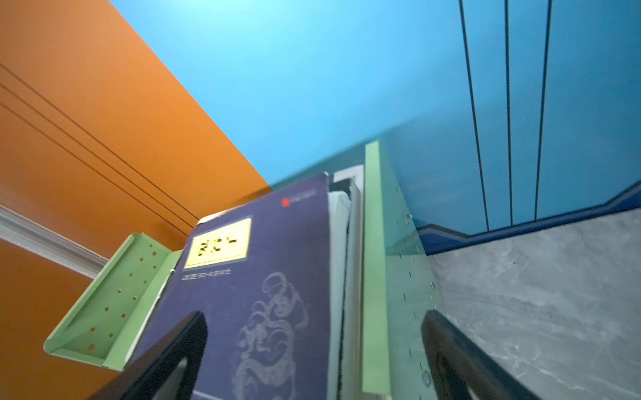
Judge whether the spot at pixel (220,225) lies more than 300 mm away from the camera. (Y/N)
N
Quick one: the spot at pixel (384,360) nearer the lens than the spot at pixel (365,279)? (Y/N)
Y
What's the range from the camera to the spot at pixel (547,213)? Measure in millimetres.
395 mm
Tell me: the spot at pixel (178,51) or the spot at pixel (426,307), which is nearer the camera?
the spot at pixel (426,307)
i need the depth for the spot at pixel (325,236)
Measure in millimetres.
139 mm
